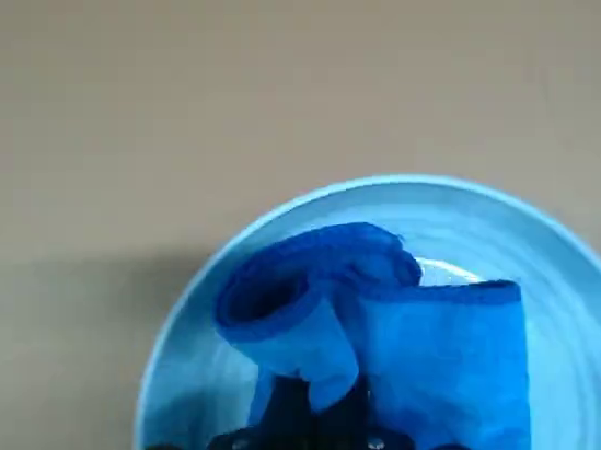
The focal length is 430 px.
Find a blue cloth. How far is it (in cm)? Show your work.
Location: (327, 306)
Edges: (218, 301), (527, 374)
Size in the image = √((527 − 218)² + (374 − 301)²) = 318 px
Actual size ≈ 10.2 cm
Depth = focal length × actual size / size in the image = 430 × 10.2 / 318 = 13.8 cm
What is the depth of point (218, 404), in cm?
17.1
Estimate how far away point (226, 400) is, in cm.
17.2
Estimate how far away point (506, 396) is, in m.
0.13
